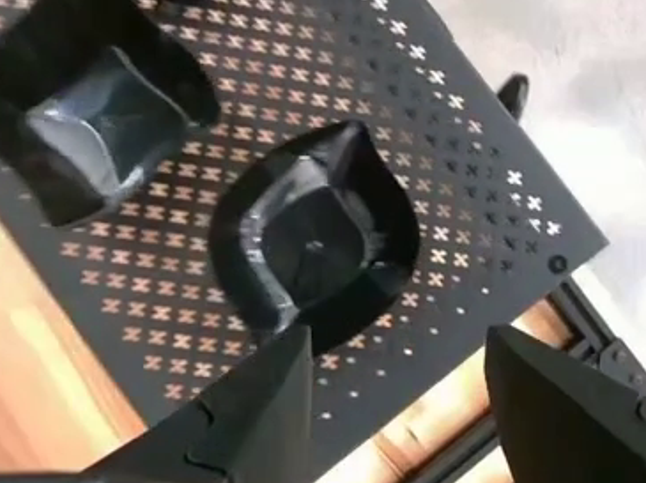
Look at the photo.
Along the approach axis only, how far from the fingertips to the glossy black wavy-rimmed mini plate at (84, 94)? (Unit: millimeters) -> 176 mm.
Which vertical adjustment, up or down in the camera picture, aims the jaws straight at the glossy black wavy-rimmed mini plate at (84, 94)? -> Up.
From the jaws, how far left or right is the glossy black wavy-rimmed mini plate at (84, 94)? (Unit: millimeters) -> 135 mm left.
